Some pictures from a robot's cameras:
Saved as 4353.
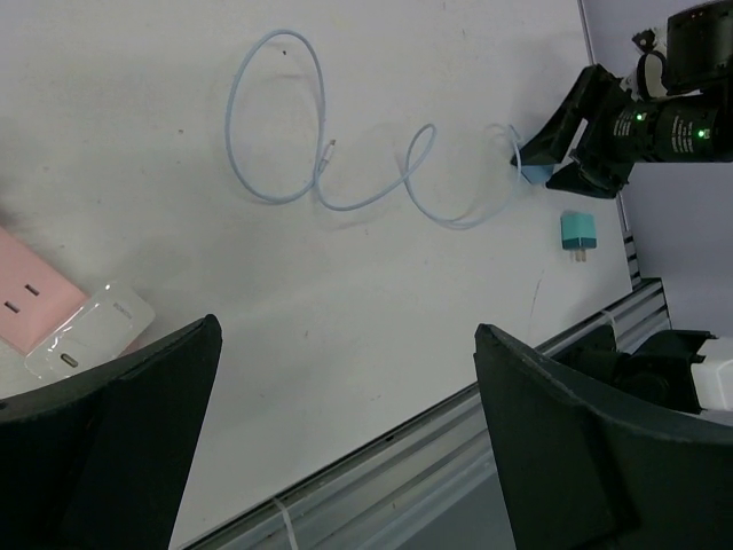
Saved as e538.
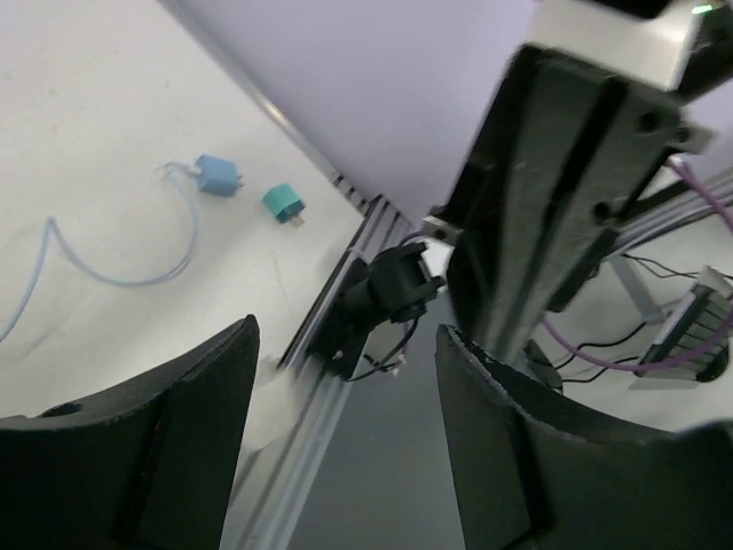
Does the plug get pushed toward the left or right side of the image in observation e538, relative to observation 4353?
Left.
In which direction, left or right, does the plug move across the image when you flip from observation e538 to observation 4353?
Right.
